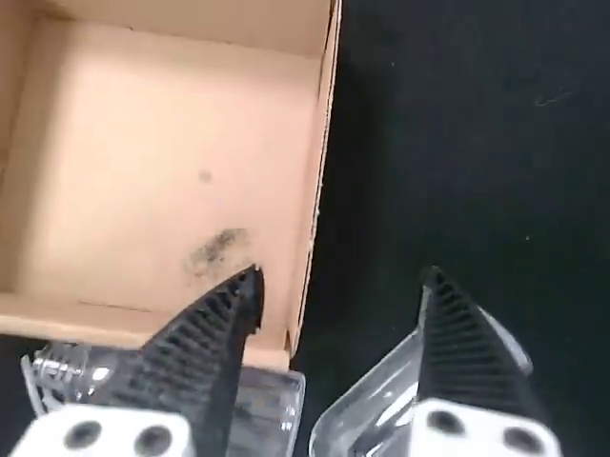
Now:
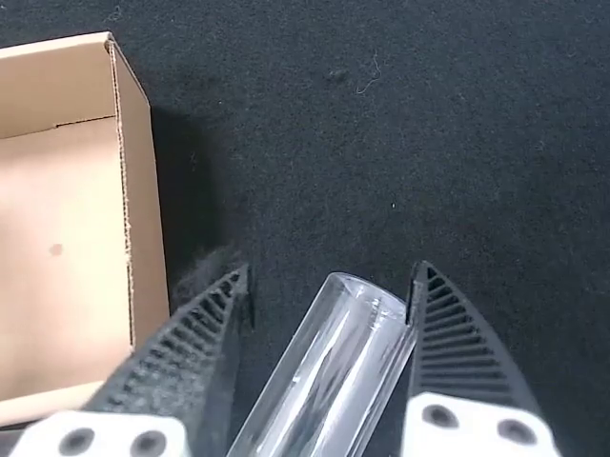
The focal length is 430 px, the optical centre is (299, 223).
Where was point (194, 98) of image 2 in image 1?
[373, 53]
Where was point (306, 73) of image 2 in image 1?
[493, 63]
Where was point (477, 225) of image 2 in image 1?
[603, 276]
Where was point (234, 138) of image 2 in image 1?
[402, 111]
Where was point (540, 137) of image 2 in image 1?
out of view
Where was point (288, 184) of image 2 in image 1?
[441, 177]
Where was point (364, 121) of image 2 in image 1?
[535, 136]
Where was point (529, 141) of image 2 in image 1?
out of view
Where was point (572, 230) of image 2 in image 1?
out of view
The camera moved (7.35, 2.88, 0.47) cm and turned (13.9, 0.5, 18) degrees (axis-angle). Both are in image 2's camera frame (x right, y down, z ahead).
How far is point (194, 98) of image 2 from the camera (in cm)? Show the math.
In image 1: (373, 53)
Lens distortion: small
With the camera's turn undone = (373, 53) rotated by (-13.9, -0.5, -18) degrees = (328, 151)
Disparity in x = 328 - 194 = 134 px
Pixels from centre = 328 - 299 = 29 px
Depth = (focal length × move right - pixels from centre × move ahead) / disparity = (430 × 7.35 - 29 × 0.47) / 134 = (3160.5 - 13.63) / 134 = 3146.87 / 134 = 23.5 cm
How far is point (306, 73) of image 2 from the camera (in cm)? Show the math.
In image 1: (493, 63)
Lens distortion: small
With the camera's turn undone = (493, 63) rotated by (-13.9, -0.5, -18) degrees = (436, 126)
Disparity in x = 436 - 306 = 130 px
Pixels from centre = 436 - 299 = 137 px
Depth = (focal length × move right - pixels from centre × move ahead) / disparity = (430 × 7.35 - 137 × 0.47) / 130 = (3160.5 - 64.39) / 130 = 3096.11 / 130 = 23.8 cm
